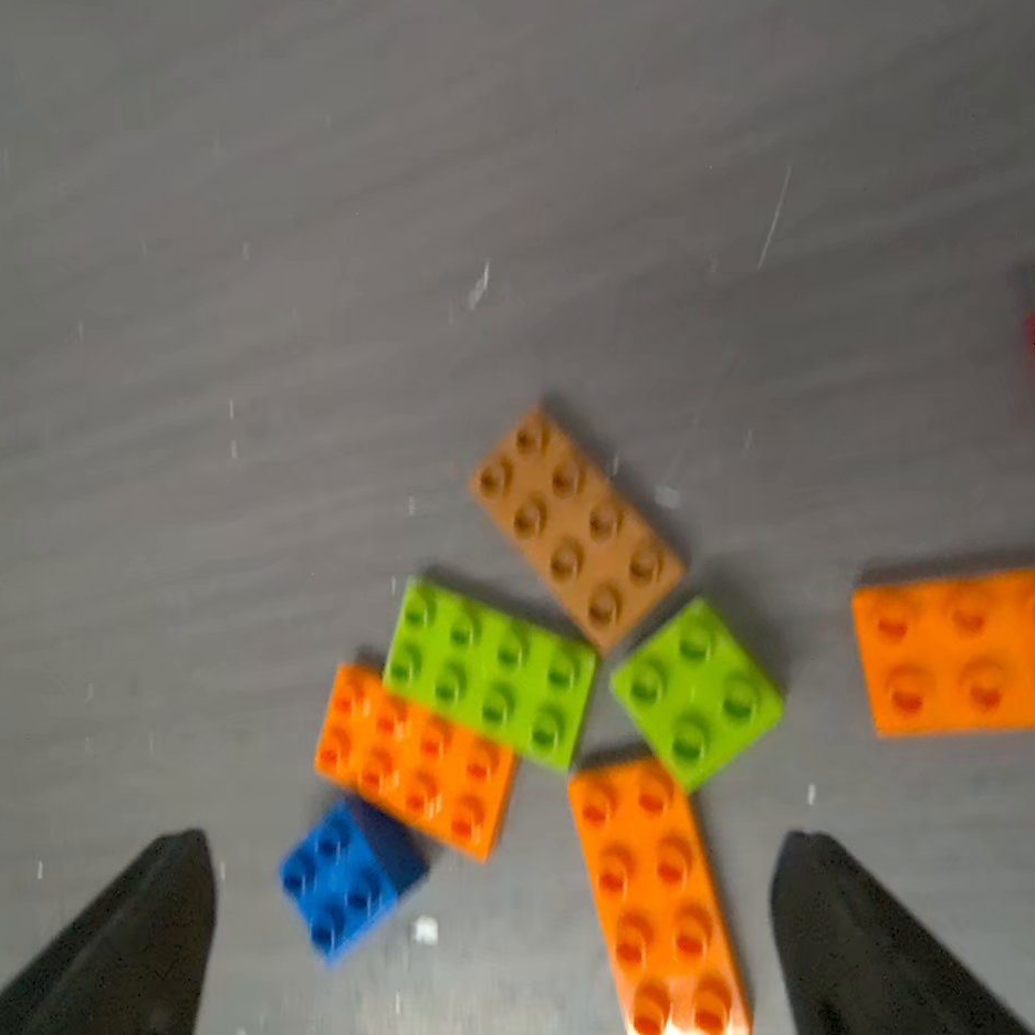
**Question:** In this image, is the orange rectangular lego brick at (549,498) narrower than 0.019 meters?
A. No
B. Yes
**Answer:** A

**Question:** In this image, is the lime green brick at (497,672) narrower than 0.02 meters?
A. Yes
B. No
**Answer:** B

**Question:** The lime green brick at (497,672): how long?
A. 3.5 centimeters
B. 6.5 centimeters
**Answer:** B

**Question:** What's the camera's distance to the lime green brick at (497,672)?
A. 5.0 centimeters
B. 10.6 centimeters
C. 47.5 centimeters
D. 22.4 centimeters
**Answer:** D

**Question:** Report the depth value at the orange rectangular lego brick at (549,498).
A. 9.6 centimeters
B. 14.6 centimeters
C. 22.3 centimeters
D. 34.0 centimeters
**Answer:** C

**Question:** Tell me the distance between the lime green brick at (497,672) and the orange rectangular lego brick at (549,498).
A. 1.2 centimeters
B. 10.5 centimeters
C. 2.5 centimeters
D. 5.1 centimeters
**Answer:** D

